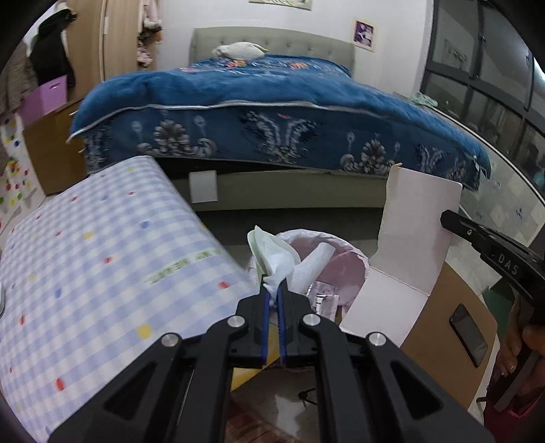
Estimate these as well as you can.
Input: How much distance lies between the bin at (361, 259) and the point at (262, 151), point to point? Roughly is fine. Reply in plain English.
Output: It comes to 38 cm.
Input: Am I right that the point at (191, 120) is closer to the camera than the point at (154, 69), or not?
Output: yep
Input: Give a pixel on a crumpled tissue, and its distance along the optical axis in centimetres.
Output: (273, 254), 13 cm
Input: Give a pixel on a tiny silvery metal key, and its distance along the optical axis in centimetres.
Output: I don't see the tiny silvery metal key anywhere in the frame.
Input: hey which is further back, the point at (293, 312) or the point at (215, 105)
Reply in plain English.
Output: My answer is the point at (215, 105).
